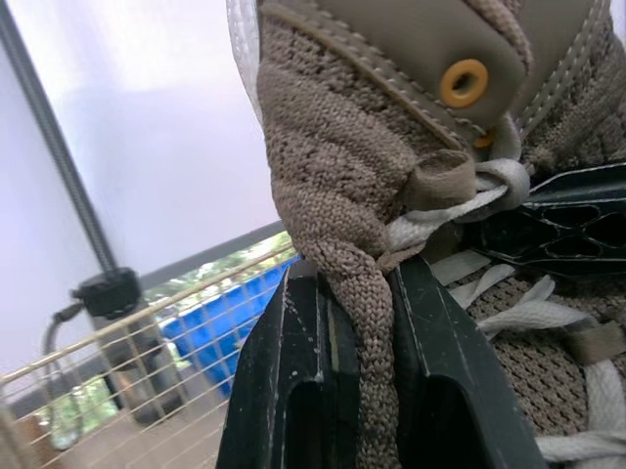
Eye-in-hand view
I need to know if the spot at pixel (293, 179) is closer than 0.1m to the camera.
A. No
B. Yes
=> B
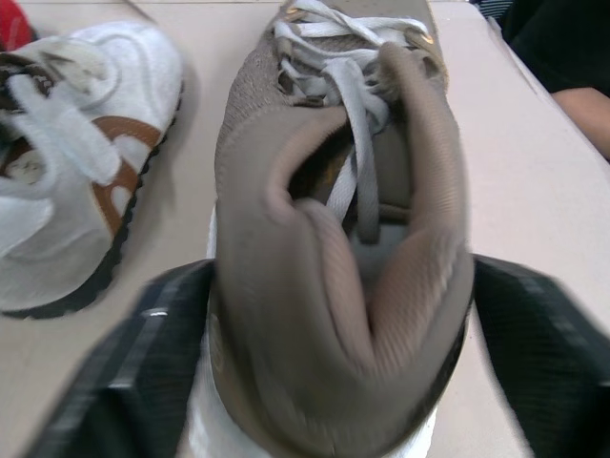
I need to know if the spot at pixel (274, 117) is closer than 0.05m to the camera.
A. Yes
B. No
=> B
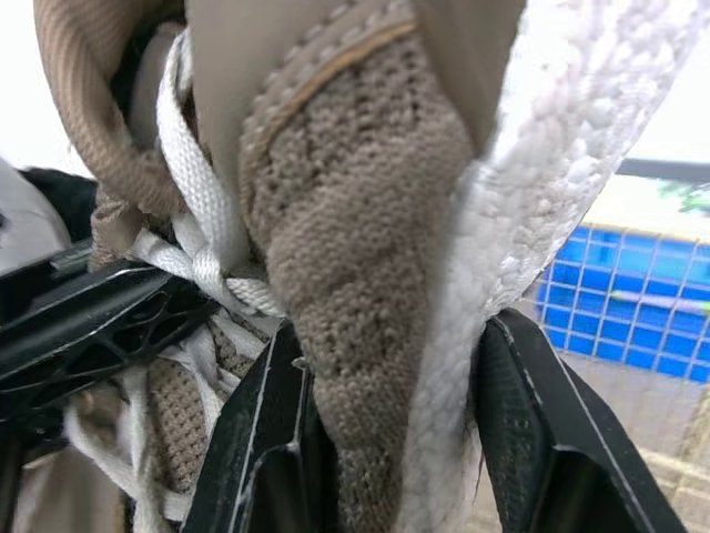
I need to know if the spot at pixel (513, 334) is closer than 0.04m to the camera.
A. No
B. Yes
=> A
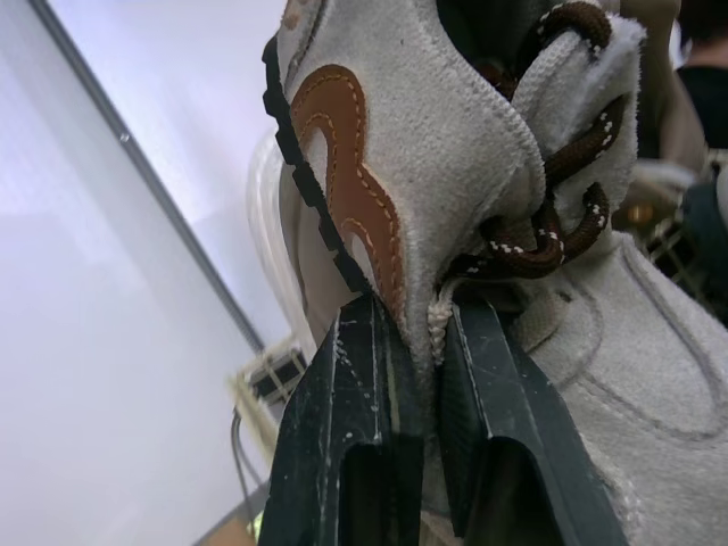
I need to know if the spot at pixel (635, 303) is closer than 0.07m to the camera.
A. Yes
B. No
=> B
